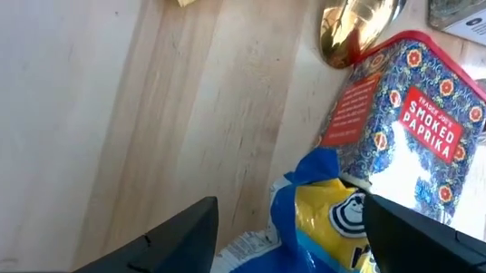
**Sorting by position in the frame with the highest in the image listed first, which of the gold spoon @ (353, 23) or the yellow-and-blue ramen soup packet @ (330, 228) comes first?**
The gold spoon.

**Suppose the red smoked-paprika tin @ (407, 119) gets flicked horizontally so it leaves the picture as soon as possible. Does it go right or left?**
Right.

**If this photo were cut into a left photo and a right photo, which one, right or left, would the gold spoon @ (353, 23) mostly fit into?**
Right.

